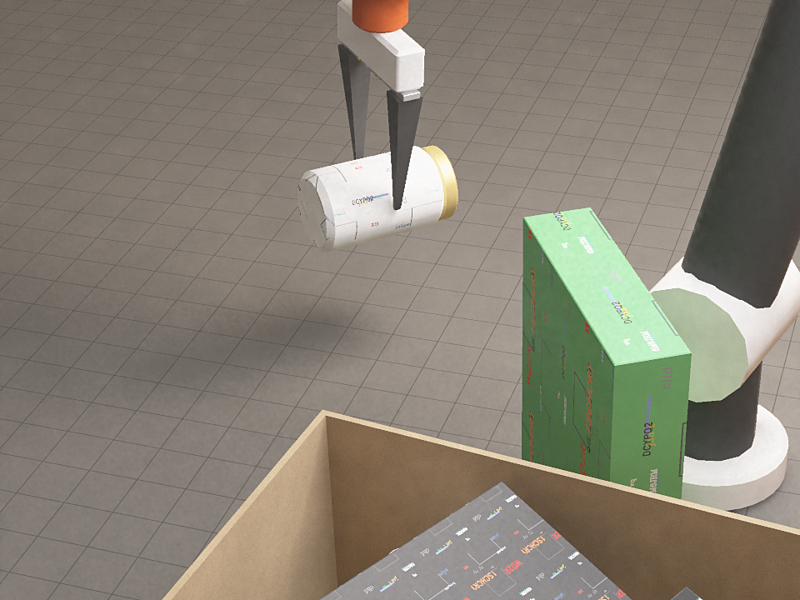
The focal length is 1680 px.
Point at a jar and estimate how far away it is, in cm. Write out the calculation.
Position in the image: (367, 202)
Opposite edges: (300, 216), (455, 177)
Size in the image = √((455 - 300)² + (216 - 177)²) = 160 px
Actual size ≈ 14.9 cm
Distance = focal length · actual size / size in the image = 1680 · 14.9 / 160 = 156.4 cm
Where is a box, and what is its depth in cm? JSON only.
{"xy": [598, 361], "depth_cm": 115.9}
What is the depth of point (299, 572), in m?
1.23
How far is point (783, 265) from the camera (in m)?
1.35
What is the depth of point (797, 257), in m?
1.80
